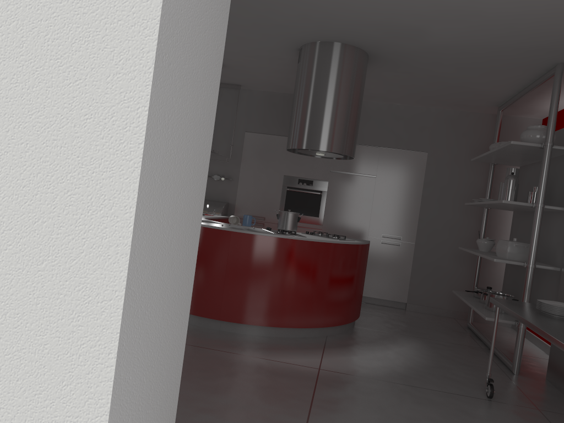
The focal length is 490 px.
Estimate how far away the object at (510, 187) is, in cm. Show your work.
Edge pixels: (512, 173), (508, 201)
True size ≈ 25.6 cm
Size in pixels = sqrt((512 - 508)^2 + (201 - 173)^2) = 28 px
Depth = focal length * true size / size in pixels = 490 * 25.6 / 28 = 448.0 cm
